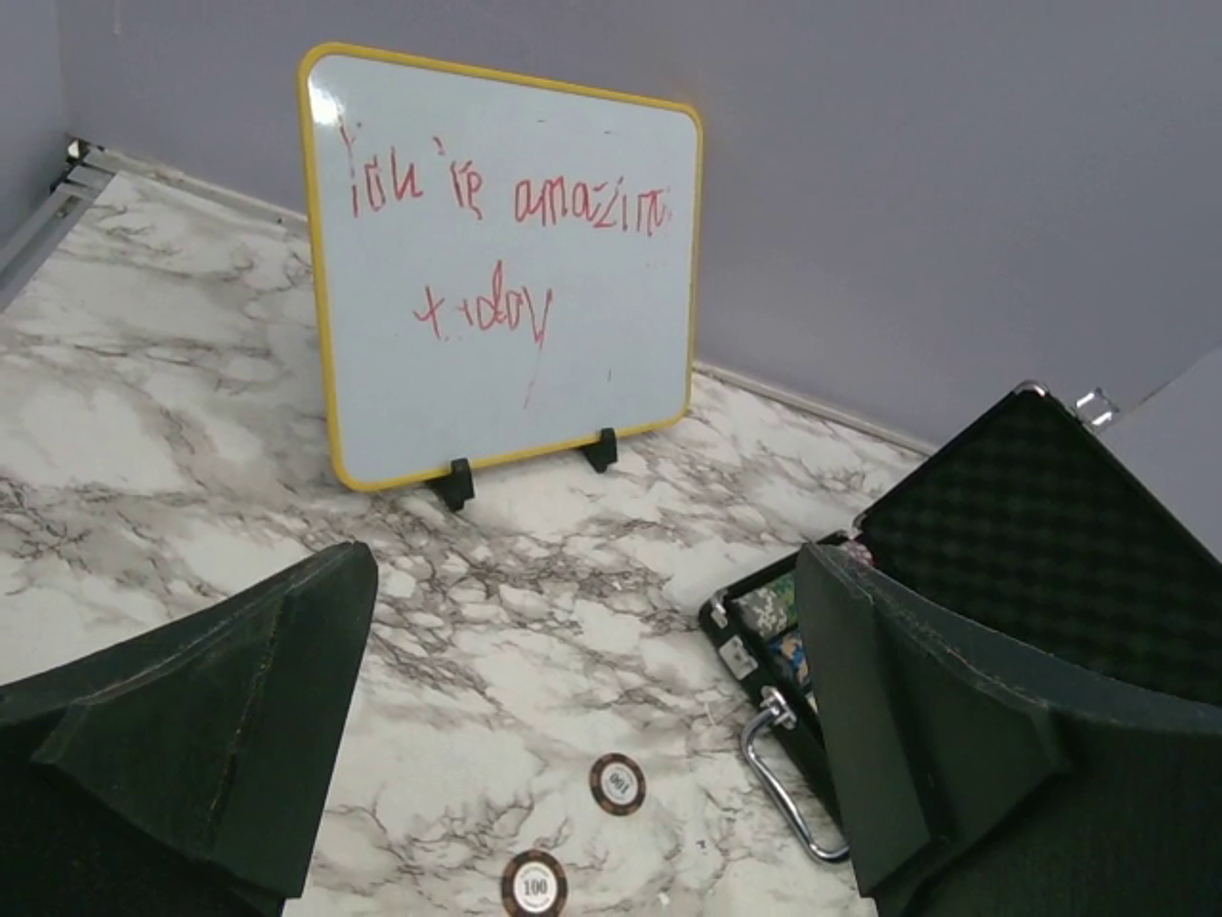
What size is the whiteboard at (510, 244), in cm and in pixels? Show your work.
Actual size: about 27.7 cm
Edges: (496, 74), (529, 454)
Size in the image = sqrt((529 - 496)^2 + (454 - 74)^2) = 381 px
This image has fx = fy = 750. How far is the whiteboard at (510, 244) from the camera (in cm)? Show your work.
Distance = focal length * actual size / size in the image = 750 * 27.7 / 381 = 54.5 cm
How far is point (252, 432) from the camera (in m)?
0.532
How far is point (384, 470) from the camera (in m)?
0.524
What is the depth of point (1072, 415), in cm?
60.4
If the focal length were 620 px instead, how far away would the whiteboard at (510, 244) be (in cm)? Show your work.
Distance = focal length * actual size / size in the image = 620 * 27.7 / 381 = 45.1 cm
